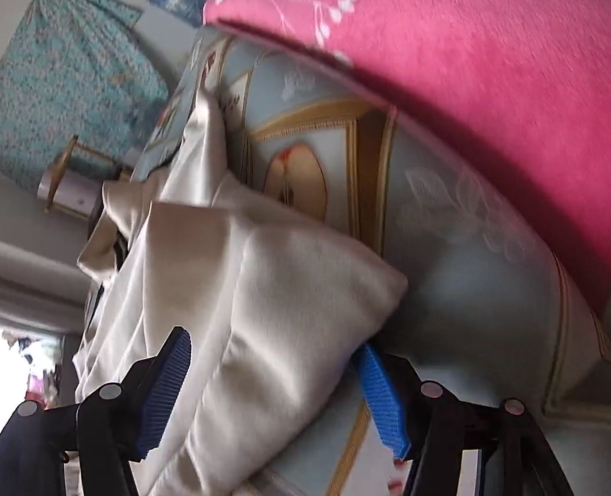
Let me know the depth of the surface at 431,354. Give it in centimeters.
9.1
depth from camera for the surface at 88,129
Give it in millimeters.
1473
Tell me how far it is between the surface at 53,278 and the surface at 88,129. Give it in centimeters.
96.5
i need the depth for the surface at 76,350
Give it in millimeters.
1217
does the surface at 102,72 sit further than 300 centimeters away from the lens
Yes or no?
No.
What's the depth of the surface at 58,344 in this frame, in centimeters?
120.4
